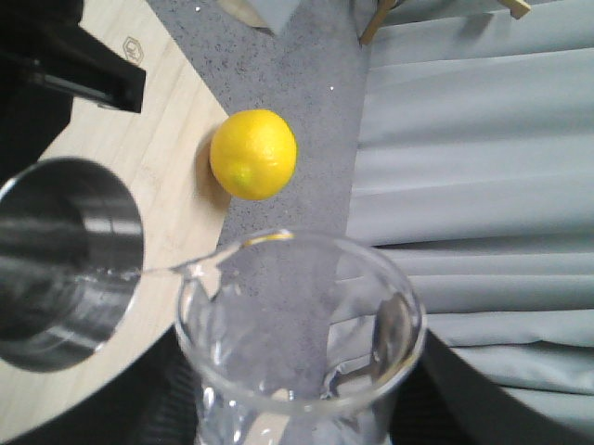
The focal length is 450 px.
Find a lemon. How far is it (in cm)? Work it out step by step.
Location: (254, 144)
Edge pixels: (253, 109), (253, 199)
Size in the image = 199 - 109 = 90 px
True size: about 6.7 cm
Distance = focal length * true size / size in the image = 450 * 6.7 / 90 = 33.5 cm
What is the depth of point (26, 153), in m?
0.134
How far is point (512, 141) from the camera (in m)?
0.711
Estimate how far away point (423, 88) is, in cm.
77.8
